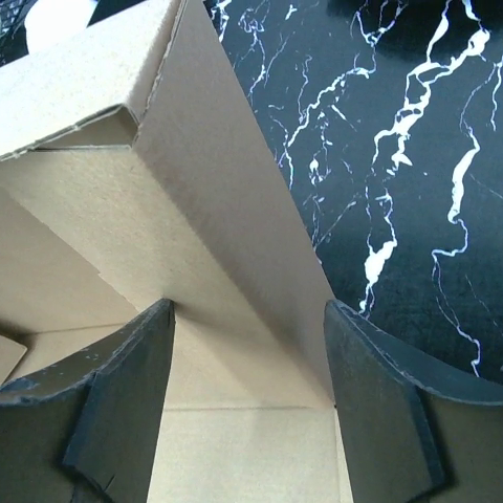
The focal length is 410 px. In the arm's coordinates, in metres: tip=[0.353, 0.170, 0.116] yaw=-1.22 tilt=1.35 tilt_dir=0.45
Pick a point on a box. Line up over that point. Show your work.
Box: at (97, 180)
Spot straight below the gripper: (247, 309)
Error right in the image: about -0.006 m
Error up in the image: about 0.011 m
Image right, in the arm's axes = (cos(yaw), sin(yaw)) = (cos(-1.22), sin(-1.22)) = (0.344, -0.939)
Image up, in the arm's axes = (-sin(yaw), cos(yaw)) = (0.939, 0.344)
Move = error right * image right + error up * image up = -0.006 * (0.344, -0.939) + 0.011 * (0.939, 0.344) = (0.008, 0.009) m
Goal = tip + move = (0.353, 0.170) + (0.008, 0.009) = (0.361, 0.179) m
Distance to move = sqrt(0.008^2 + 0.009^2) = 0.012 m
Lined up already (within 0.02 m)? 0.012 < 0.02, so yes
